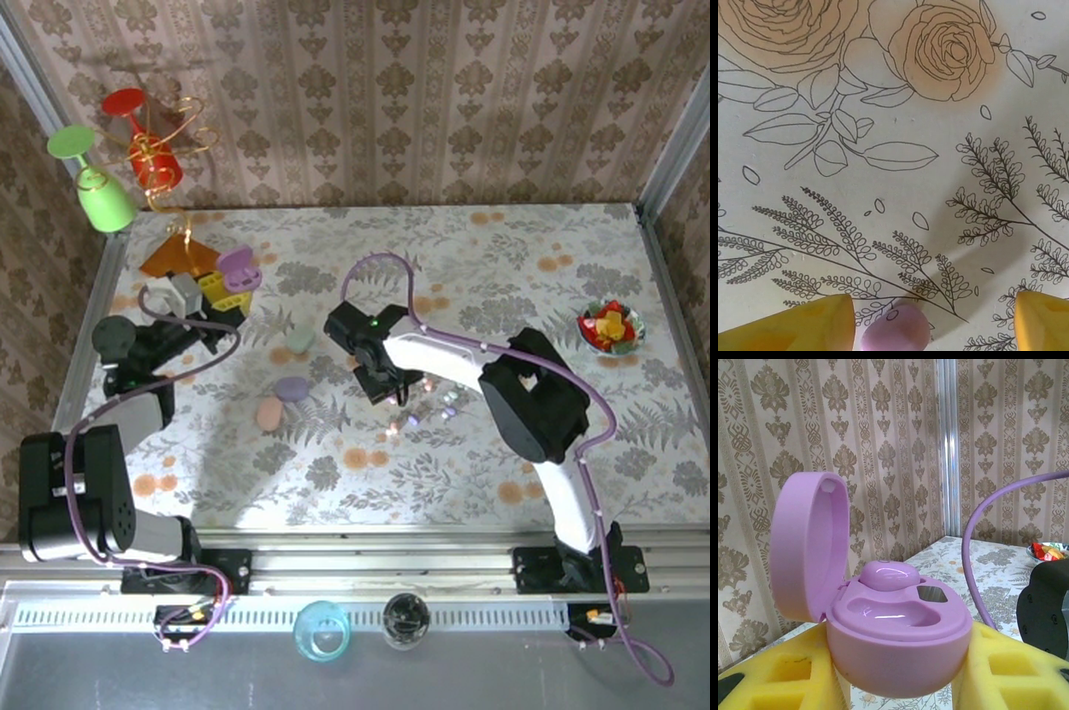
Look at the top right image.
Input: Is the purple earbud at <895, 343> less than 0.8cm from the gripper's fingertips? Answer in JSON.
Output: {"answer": false}
